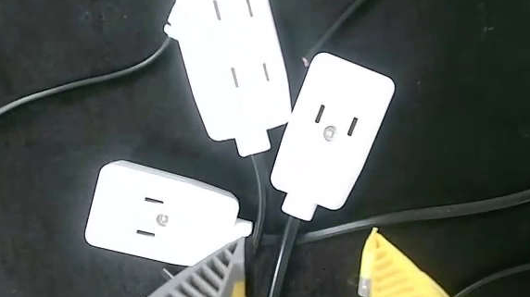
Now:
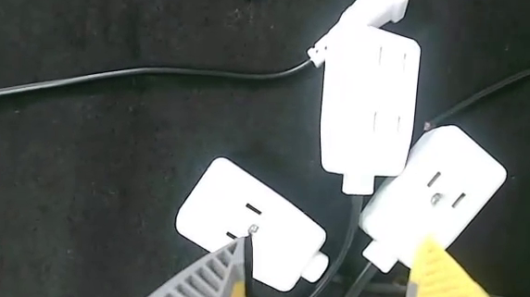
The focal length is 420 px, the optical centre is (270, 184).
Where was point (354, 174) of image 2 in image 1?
[245, 135]
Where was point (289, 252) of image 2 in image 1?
[206, 230]
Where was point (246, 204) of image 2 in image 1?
[145, 198]
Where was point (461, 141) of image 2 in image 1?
[337, 65]
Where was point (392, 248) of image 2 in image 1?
[307, 196]
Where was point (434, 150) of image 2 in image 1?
[313, 84]
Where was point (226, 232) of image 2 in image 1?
[136, 231]
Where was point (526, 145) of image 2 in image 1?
[421, 45]
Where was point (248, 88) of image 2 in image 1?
[125, 84]
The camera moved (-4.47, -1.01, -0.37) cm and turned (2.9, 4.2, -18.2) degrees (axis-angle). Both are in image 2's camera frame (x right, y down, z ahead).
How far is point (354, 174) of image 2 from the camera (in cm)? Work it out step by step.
Match in image 1: (245, 135)
Lens distortion: small
With the camera's turn undone = (245, 135) rotated by (-2.9, -4.2, 18.2) degrees = (228, 146)
Shift in x = 228 - 354 = -126 px
Pixels from centre = 228 - 270 = -42 px
Depth = (focal length * move right - pixels from centre * move ahead) / shift = (420 * (-4.47) - (-42) * (-0.37)) / (-126) = (-1877.4 - 15.54) / (-126) = -1892.94 / (-126) = 15.0 cm
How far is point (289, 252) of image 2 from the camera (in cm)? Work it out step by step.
Match in image 1: (206, 230)
Lens distortion: small
With the camera's turn undone = (206, 230) rotated by (-2.9, -4.2, 18.2) degrees = (159, 224)
Shift in x = 159 - 289 = -130 px
Pixels from centre = 159 - 270 = -111 px
Depth = (focal length * move right - pixels from centre * move ahead) / shift = (420 * (-4.47) - (-111) * (-0.37)) / (-130) = (-1877.4 - 41.07) / (-130) = -1918.47 / (-130) = 14.8 cm
